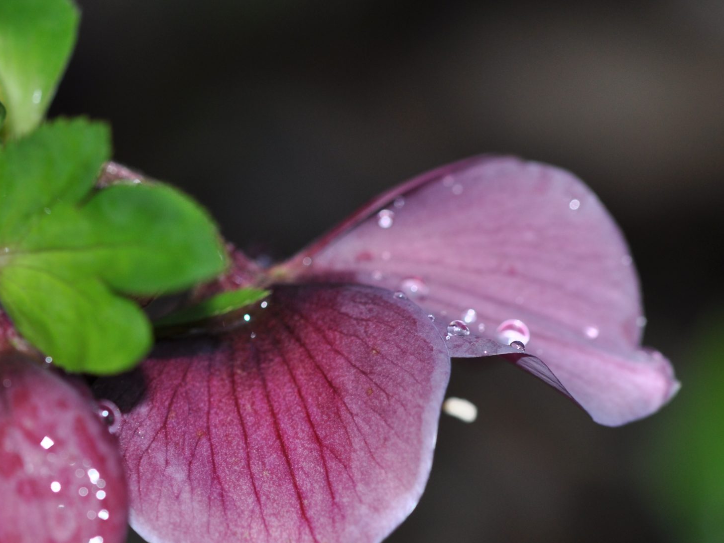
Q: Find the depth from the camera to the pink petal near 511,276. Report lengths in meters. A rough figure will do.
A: 0.15 meters.
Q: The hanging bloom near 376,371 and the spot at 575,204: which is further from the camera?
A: The spot at 575,204.
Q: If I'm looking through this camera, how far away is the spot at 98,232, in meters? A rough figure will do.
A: 0.12 meters.
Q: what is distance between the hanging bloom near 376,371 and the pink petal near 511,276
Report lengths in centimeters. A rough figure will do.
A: 3 centimeters.
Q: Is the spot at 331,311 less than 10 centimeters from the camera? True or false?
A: False.
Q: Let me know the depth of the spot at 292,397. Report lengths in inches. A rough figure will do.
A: 5 inches.
